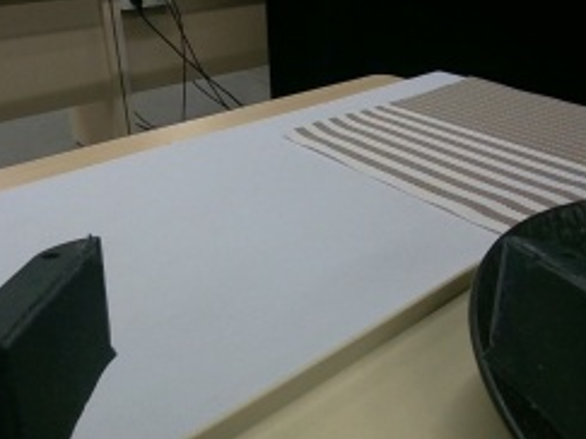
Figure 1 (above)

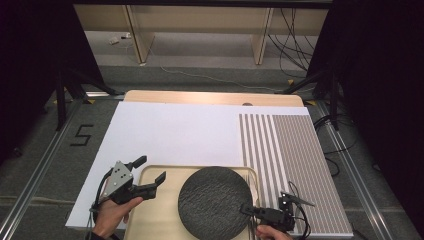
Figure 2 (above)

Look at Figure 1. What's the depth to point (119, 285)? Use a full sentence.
Measured from the camera, point (119, 285) is 300 millimetres away.
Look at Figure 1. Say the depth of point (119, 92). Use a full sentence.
The distance from the camera to point (119, 92) is 1666 millimetres.
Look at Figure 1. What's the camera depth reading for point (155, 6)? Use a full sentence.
The camera depth at point (155, 6) is 1641 millimetres.
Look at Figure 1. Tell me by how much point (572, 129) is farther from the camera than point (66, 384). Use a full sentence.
Measured from the camera, point (572, 129) sits behind point (66, 384) by 486 millimetres.
